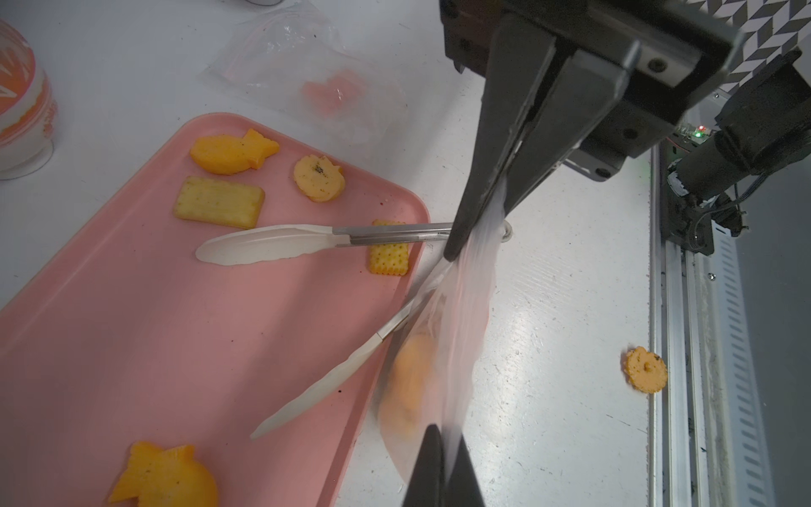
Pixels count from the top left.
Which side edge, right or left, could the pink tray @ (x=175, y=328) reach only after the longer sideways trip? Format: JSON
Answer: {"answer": "right"}
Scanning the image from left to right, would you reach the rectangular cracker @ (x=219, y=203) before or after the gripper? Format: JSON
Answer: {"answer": "before"}
